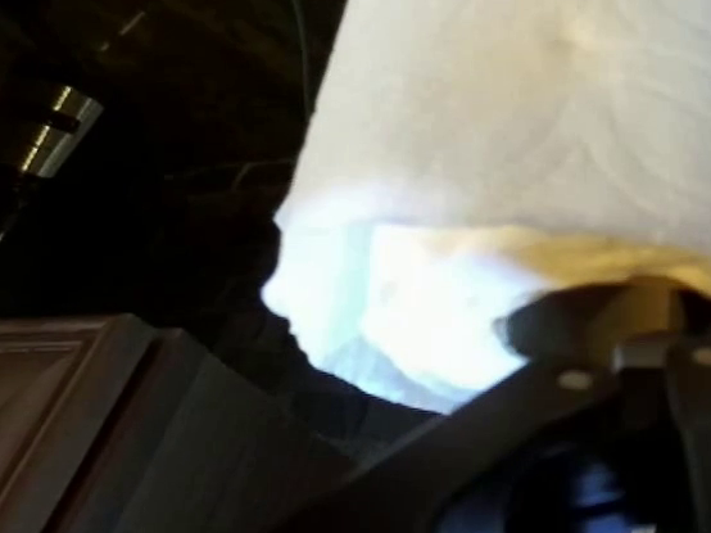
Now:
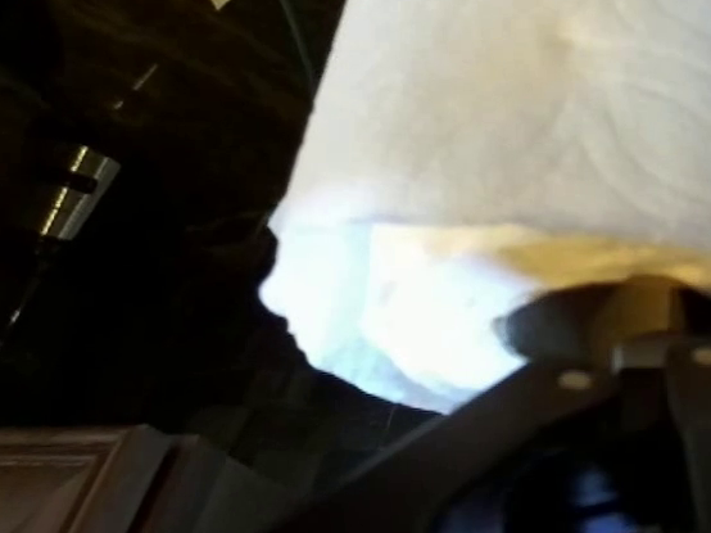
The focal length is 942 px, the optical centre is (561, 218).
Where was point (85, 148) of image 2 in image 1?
[68, 88]
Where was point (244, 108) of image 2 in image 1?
[231, 55]
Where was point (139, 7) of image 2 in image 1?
out of view
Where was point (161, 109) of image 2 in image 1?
[147, 53]
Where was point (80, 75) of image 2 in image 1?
[68, 13]
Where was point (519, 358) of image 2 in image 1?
moved
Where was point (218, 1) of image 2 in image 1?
out of view
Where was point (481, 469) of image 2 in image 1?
on the gripper
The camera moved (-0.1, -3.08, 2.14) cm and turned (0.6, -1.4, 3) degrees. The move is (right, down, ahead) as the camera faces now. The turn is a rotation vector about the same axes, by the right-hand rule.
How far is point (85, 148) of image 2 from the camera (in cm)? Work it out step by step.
In image 1: (68, 88)
Lens distortion: small
Without the rotation = (68, 88) rotated by (-0.6, 1.4, -3) degrees = (92, 125)
Disparity in y = 125 - 148 = -23 px
Pixels from centre = 125 - 218 = -93 px
Depth = (focal length * move down - pixels from centre * move ahead) / disparity = (942 * (-3.08) - (-93) * 2.14) / (-23) = (-2901.36 - (-199.02)) / (-23) = -2702.34 / (-23) = 117.5 cm
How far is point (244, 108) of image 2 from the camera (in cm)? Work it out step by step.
In image 1: (231, 55)
Lens distortion: small
Without the rotation = (231, 55) rotated by (-0.6, 1.4, -3) degrees = (249, 83)
Disparity in y = 83 - 108 = -25 px
Pixels from centre = 83 - 218 = -135 px
Depth = (focal length * move down - pixels from centre * move ahead) / disparity = (942 * (-3.08) - (-135) * 2.14) / (-25) = (-2901.36 - (-288.9)) / (-25) = -2612.46 / (-25) = 104.5 cm
